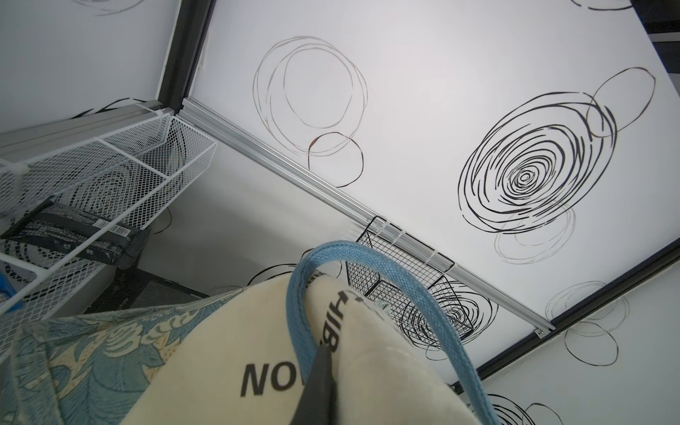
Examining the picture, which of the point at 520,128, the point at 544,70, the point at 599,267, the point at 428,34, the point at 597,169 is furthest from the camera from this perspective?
the point at 599,267

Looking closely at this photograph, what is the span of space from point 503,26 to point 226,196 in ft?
1.979

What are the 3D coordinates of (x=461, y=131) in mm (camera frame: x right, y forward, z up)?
(249, 479, 157)

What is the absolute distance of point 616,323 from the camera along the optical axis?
2.269 ft

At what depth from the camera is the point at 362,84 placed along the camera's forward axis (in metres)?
0.429

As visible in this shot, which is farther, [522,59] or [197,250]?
[197,250]

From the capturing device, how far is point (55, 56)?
8.23 inches

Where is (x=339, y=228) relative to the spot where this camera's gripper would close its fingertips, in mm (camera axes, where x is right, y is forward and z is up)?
(5, 493, 18)

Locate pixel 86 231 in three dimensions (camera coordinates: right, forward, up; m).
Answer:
(-0.223, 0.212, -0.013)

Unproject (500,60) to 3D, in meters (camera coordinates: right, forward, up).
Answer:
(0.287, 0.419, 0.255)

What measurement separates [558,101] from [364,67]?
1.249ft

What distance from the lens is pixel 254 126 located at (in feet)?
1.508

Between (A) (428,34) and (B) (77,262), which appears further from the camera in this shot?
(A) (428,34)

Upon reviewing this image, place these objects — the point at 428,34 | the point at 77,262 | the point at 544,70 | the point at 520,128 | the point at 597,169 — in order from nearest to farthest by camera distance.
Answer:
the point at 77,262 → the point at 428,34 → the point at 544,70 → the point at 520,128 → the point at 597,169

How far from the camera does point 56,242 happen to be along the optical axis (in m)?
0.200

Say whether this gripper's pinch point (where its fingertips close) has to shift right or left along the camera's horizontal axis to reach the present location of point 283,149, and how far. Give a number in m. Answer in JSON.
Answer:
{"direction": "left", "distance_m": 0.110}

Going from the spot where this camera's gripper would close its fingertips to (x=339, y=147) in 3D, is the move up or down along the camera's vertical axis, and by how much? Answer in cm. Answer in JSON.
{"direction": "up", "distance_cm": 18.0}

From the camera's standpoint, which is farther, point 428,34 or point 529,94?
point 529,94

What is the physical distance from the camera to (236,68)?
40.9 cm

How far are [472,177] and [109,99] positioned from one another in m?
0.627

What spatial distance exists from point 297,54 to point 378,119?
177mm

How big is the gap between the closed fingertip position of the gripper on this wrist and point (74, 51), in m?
0.338

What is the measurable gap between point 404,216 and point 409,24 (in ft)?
1.147

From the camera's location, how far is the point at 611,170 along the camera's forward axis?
534 millimetres

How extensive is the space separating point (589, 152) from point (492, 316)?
51.3cm

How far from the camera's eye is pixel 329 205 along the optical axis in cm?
55.4

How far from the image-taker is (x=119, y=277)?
566 millimetres
